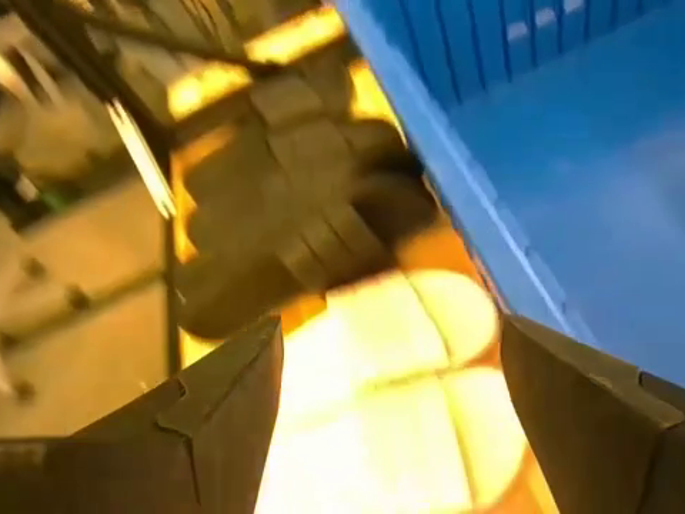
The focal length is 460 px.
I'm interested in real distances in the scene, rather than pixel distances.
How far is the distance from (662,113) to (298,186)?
35.7 centimetres

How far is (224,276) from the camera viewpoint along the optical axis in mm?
432

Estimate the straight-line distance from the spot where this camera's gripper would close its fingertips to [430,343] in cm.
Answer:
28.7

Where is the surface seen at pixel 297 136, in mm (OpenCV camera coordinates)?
(-50, -136, 525)

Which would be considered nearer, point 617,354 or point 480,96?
point 617,354

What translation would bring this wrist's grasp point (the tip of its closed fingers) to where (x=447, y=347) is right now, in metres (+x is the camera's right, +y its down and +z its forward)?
(0.072, 0.056, 0.270)

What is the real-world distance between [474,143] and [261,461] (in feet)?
1.54

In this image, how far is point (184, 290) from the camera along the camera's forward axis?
0.46 metres

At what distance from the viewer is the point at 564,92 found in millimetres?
489

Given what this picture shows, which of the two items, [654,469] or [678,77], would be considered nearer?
[654,469]

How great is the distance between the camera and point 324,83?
0.60 metres

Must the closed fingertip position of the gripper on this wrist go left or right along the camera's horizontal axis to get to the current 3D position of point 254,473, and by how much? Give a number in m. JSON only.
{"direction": "left", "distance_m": 0.030}

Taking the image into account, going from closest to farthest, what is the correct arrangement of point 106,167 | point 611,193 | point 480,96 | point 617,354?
point 617,354
point 611,193
point 480,96
point 106,167

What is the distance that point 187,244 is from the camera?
570mm

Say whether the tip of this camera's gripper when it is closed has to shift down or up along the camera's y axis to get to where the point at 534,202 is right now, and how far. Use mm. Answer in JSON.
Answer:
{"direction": "up", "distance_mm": 71}

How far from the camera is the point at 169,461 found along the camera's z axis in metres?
0.05

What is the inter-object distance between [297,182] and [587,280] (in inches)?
10.42

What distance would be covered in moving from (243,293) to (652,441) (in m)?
0.41

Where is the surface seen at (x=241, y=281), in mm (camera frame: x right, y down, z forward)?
(-93, 23, 434)

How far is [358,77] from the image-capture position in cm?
63.7

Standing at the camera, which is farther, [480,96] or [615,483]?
[480,96]

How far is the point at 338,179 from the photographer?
1.342ft

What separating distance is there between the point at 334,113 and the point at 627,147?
0.33 metres

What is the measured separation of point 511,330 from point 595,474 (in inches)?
1.32

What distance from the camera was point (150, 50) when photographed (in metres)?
0.67

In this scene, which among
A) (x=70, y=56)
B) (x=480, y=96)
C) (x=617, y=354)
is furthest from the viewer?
(x=70, y=56)

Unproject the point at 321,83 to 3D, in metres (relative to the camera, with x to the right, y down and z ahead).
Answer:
(-0.026, -0.223, 0.597)
